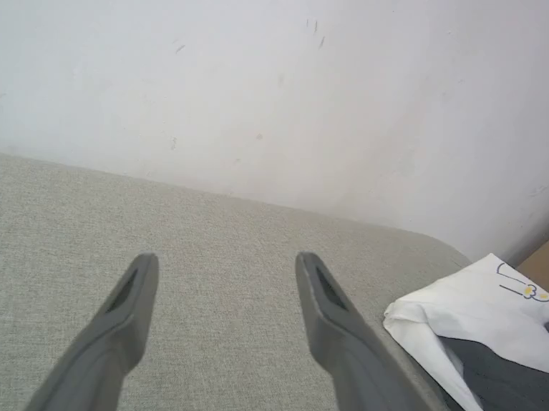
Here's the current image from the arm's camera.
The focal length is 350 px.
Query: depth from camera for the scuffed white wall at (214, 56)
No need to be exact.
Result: 46 centimeters
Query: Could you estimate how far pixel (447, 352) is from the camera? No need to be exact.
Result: 33 centimeters
